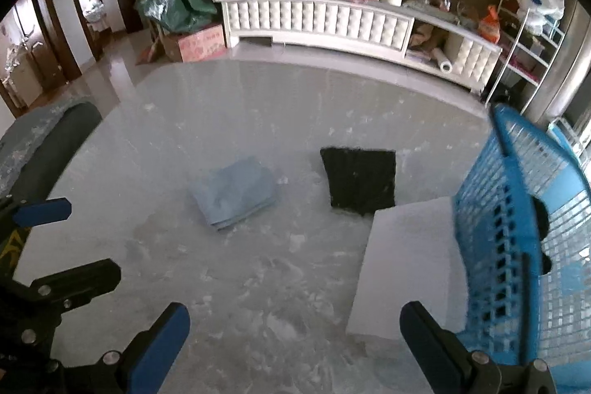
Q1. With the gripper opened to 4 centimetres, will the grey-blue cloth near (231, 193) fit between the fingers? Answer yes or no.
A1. No.

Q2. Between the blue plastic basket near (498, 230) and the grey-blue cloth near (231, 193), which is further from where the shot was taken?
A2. The grey-blue cloth.

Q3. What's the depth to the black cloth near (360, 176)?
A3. 24.0 centimetres.

